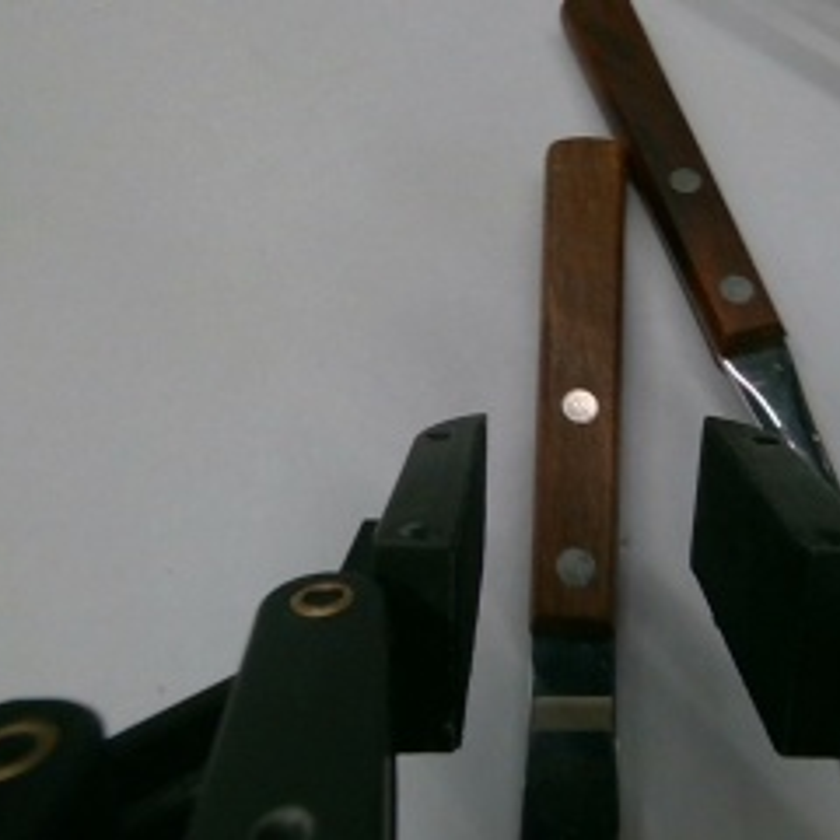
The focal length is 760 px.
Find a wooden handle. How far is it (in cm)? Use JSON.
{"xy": [733, 306], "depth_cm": 13.8}
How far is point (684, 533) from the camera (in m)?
0.13
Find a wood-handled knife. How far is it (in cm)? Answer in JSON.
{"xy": [572, 785], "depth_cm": 9.2}
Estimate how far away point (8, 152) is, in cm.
17.1
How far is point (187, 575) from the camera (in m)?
0.13
